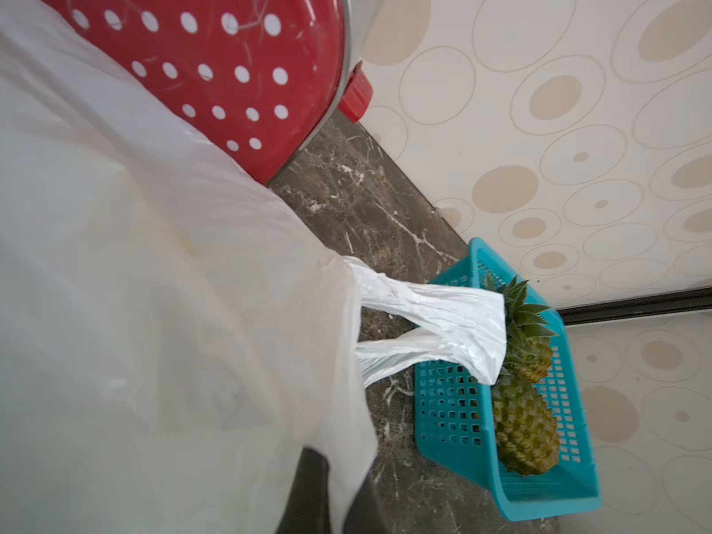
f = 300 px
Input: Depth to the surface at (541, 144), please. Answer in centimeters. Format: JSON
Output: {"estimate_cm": 49}
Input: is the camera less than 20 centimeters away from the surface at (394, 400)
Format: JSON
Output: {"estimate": false}
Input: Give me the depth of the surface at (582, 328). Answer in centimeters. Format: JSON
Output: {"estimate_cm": 79}
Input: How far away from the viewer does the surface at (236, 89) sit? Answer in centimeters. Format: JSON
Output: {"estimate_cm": 13}
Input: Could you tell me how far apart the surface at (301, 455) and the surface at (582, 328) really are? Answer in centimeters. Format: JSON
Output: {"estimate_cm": 92}
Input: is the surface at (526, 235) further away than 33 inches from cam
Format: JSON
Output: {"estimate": false}
